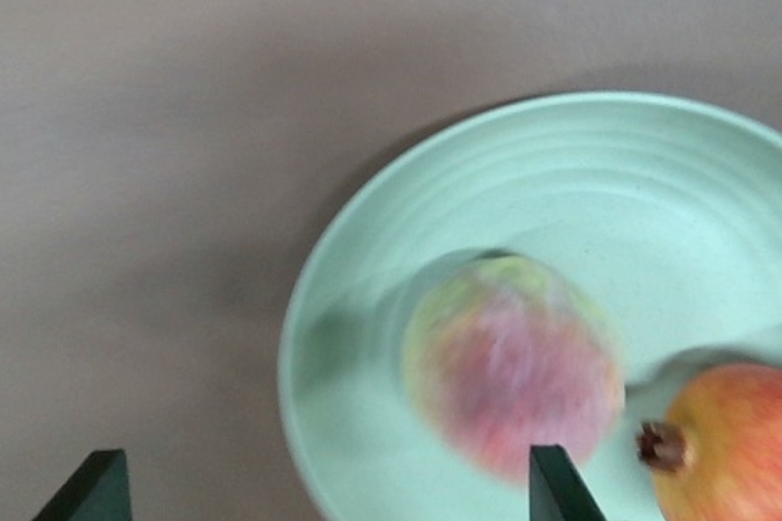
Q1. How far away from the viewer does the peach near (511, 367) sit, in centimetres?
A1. ~21.4 centimetres

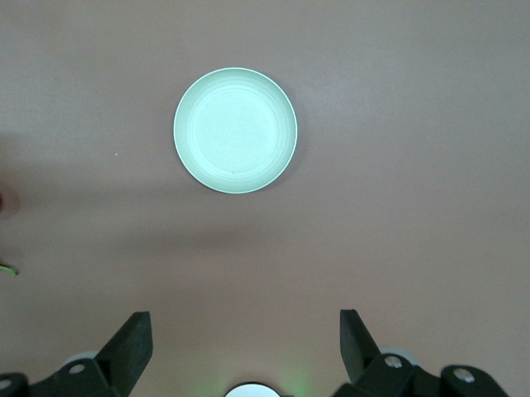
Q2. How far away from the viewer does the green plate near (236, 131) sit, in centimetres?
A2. ~59.9 centimetres

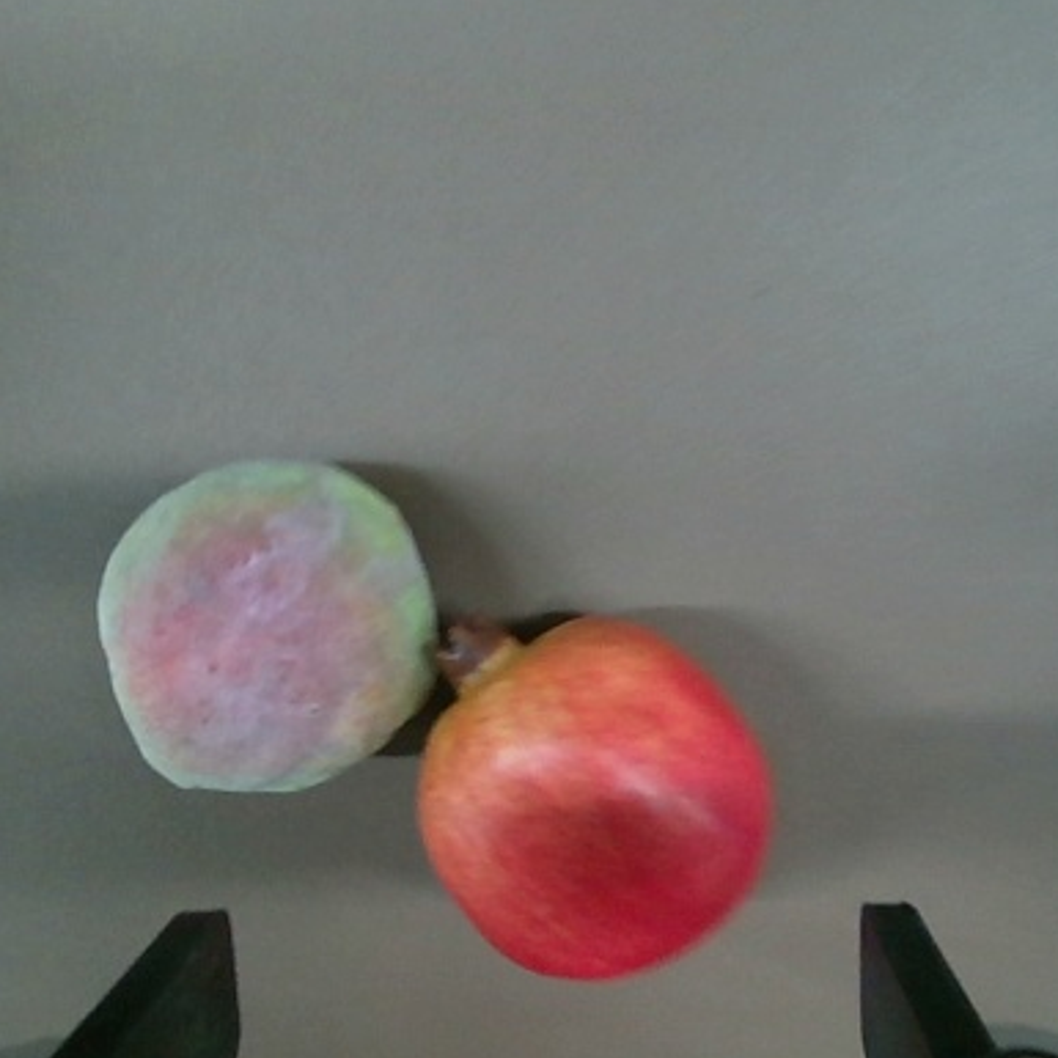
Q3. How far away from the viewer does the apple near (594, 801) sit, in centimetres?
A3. ~21.9 centimetres

